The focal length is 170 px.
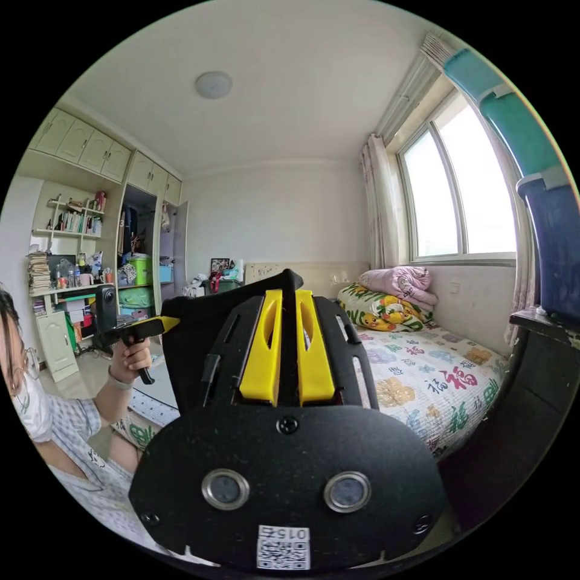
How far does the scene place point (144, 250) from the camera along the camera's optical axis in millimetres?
2396

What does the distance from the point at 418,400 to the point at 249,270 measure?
2.853 m

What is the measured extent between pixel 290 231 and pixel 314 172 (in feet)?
4.108

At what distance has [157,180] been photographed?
213.6 cm

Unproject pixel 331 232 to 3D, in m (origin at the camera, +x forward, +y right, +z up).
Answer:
(2.778, 0.699, 1.063)

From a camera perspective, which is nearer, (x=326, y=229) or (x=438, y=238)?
(x=438, y=238)

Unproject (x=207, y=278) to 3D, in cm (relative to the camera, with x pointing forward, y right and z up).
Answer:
(270.7, -143.0, 27.4)

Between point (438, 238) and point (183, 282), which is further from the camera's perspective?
point (183, 282)

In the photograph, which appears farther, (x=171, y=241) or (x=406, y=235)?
(x=171, y=241)

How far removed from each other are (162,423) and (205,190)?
372.8 cm

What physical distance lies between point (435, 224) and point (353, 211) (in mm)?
1532

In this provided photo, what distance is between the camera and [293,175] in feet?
8.839

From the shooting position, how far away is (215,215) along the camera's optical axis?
2.850 m

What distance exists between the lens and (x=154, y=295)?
2.277 metres

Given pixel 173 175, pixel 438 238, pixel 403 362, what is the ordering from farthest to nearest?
pixel 173 175
pixel 438 238
pixel 403 362

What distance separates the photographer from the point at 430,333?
3.741 ft

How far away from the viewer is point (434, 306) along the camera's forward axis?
1.292 m

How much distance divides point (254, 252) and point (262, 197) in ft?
3.364

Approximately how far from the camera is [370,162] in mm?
2048

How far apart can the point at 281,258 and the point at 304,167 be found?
5.918 ft

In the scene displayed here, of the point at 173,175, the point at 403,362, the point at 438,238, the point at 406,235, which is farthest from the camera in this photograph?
the point at 173,175

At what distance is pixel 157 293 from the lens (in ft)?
7.934

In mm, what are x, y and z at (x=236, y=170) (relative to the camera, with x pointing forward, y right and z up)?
(2745, -1078, 2438)
